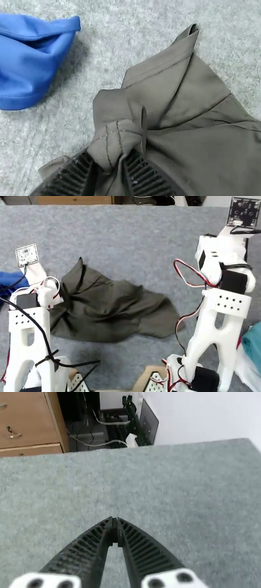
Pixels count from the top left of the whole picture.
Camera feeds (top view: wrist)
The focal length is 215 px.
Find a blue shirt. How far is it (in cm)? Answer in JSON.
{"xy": [18, 54], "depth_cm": 17.9}
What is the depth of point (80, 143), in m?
0.22
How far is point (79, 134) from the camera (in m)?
0.22
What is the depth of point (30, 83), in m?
0.19
